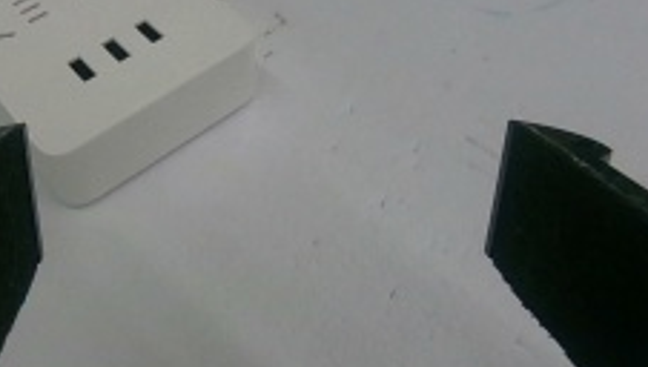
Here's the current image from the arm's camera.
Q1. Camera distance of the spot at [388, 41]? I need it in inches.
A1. 10.4 in.

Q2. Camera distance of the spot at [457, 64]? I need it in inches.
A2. 10.2 in.

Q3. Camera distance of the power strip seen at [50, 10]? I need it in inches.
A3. 8.6 in.

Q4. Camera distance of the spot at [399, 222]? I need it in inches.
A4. 8.4 in.

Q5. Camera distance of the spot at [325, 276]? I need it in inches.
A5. 7.9 in.

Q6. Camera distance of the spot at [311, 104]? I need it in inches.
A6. 9.5 in.

